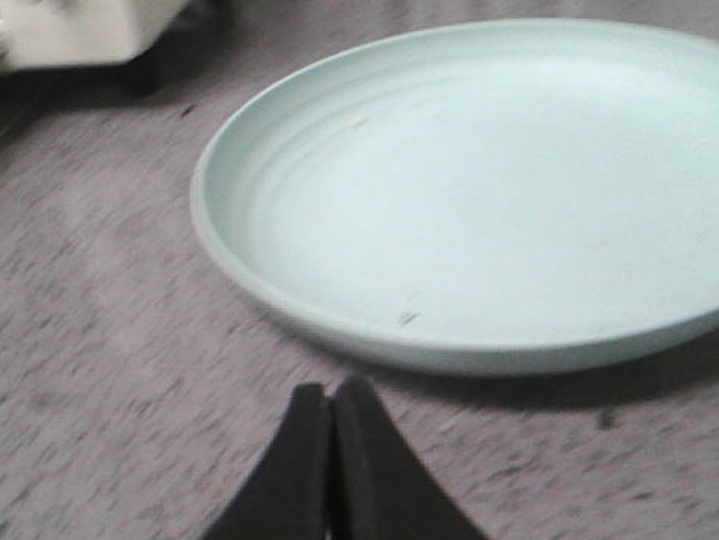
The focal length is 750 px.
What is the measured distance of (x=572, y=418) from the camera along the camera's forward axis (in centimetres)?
18.9

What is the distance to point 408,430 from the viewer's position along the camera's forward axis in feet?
0.63

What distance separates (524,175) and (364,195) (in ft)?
0.19

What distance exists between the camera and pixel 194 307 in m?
0.24

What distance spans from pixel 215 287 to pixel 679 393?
0.14 meters

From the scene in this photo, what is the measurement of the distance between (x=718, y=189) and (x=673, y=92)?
58 mm

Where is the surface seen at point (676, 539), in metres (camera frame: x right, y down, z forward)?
(0.065, 0.055, 0.162)

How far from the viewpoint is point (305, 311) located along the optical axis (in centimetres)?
19.1

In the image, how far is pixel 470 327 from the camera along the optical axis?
21.4 centimetres

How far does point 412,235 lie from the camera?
252 mm

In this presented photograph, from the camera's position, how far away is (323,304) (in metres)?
0.23

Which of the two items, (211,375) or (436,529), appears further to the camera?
(211,375)

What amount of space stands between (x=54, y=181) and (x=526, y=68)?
8.12 inches

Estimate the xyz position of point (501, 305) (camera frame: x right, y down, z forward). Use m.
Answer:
(0.041, 0.010, 0.220)

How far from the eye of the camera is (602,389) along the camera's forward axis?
0.20m

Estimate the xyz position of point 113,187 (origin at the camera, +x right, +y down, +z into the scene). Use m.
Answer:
(-0.101, -0.034, 0.308)

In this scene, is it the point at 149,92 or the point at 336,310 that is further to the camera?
the point at 149,92

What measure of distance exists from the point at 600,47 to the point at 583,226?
0.11 m

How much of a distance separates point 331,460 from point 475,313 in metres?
0.13

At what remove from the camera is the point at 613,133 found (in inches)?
11.25

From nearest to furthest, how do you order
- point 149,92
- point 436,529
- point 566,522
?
point 436,529
point 566,522
point 149,92

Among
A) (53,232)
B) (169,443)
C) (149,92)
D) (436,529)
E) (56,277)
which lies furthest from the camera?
(149,92)

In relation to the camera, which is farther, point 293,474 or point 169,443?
point 169,443
